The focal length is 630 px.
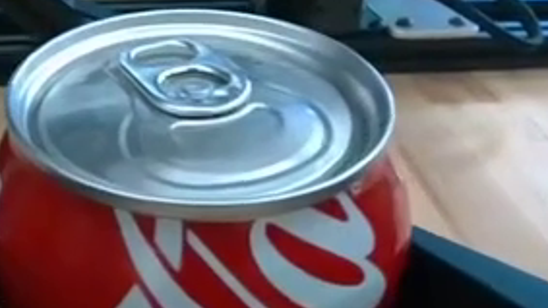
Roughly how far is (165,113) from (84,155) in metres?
0.014

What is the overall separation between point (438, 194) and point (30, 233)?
22.8 cm

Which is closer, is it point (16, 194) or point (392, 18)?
point (16, 194)

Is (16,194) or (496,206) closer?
(16,194)

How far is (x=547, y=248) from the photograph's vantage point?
265 mm

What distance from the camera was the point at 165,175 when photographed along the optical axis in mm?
78

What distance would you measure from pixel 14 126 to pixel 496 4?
0.366 m

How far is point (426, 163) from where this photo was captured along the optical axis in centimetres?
30.4

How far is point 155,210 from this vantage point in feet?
0.244

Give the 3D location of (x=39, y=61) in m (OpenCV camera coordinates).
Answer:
(-0.036, -0.014, 0.091)

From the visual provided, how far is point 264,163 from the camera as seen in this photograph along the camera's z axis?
8.3 cm

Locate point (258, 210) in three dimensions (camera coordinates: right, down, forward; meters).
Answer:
(-0.002, 0.007, 0.077)

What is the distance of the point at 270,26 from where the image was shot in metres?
0.109

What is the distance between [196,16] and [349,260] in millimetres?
50

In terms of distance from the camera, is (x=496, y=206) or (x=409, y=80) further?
(x=409, y=80)

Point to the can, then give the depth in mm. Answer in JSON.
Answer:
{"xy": [190, 287], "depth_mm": 77}

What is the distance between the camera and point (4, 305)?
0.086 metres

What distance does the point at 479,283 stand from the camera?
87 mm
